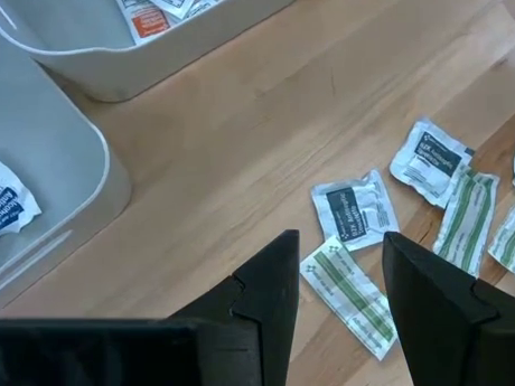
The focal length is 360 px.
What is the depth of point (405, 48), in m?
0.288
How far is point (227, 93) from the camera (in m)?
0.251
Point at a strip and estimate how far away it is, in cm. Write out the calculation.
Pixel: (342, 283)
Edge pixels: (314, 250), (393, 342)
Size in the image = √((393 - 314)² + (342 - 250)²) = 121 px
True size ≈ 8.4 cm
Distance from the camera = focal length × true size / size in the image = 360 × 8.4 / 121 = 25.0 cm
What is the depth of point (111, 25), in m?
0.236
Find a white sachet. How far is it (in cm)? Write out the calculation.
Pixel: (354, 206)
Edge pixels: (320, 222), (390, 201)
Size in the image = √((390 - 320)² + (222 - 201)²) = 73 px
True size ≈ 5.4 cm
Distance from the camera = focal length × true size / size in the image = 360 × 5.4 / 73 = 26.6 cm
